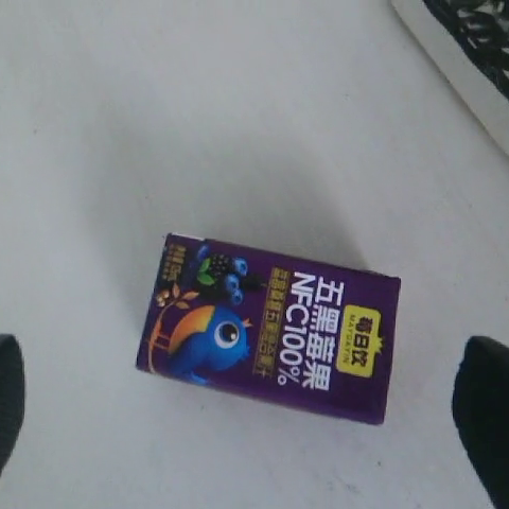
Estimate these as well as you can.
Gripper needs to go left or right to reach the dark purple carton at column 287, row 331? -> right
Is the dark purple carton beyond where the jaws end up after a 3.4 centimetres advance along their pointing direction? Return a boolean. -> True
